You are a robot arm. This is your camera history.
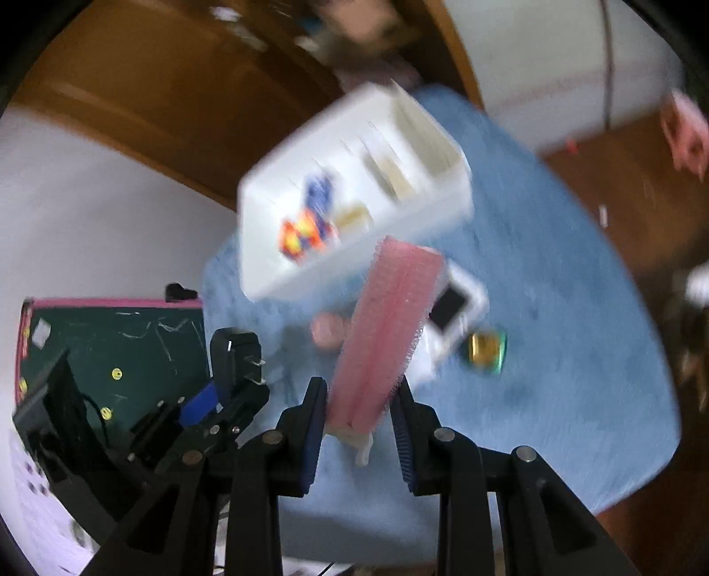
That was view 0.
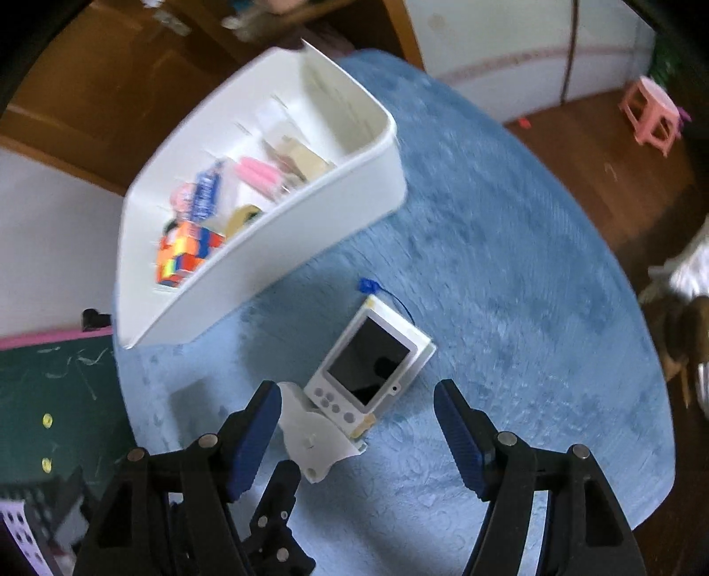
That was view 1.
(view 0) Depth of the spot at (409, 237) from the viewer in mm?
It's roughly 297 mm from the lens.
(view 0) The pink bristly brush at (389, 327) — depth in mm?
The pink bristly brush at (389, 327) sits about 103 mm away.
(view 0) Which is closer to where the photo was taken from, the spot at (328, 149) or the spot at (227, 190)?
That would be the spot at (328, 149).
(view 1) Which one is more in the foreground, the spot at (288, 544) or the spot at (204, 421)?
The spot at (288, 544).
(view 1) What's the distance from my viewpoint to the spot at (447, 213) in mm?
That's 183 mm.
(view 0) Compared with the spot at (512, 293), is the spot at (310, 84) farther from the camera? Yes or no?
yes
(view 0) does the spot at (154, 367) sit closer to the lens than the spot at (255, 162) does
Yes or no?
yes
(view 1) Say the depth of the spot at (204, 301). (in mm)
Around 193 mm.
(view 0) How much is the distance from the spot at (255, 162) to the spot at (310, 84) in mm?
That's roughly 496 mm.
